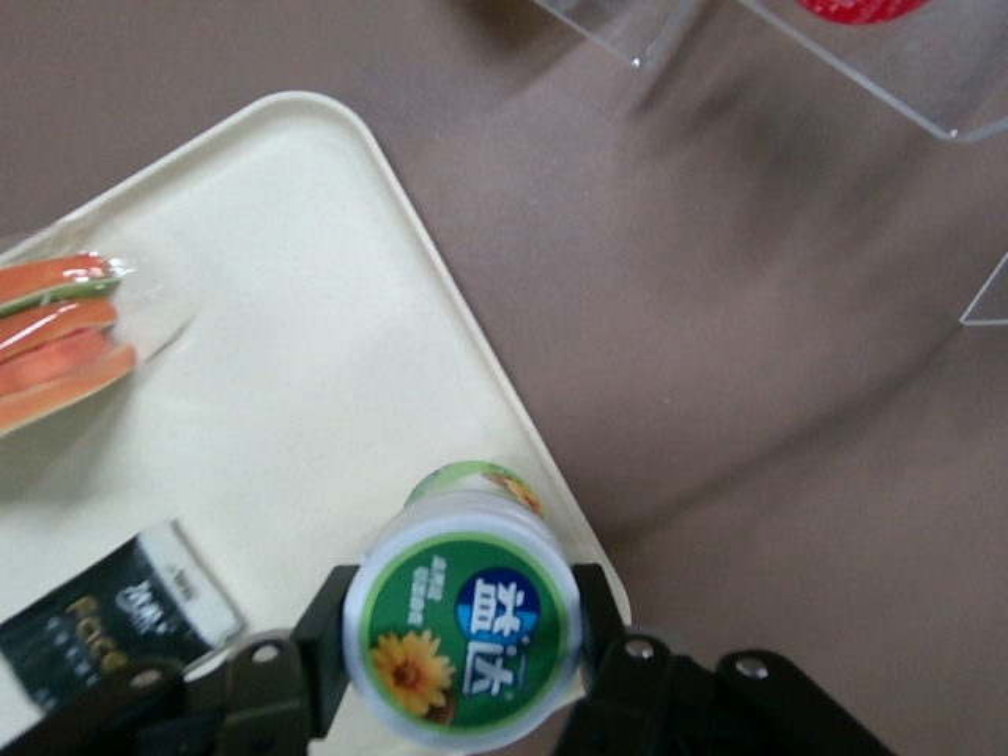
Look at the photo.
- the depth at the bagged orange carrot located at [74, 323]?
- Roughly 23.2 cm
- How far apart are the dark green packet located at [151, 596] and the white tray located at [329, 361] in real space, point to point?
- Roughly 11.1 cm
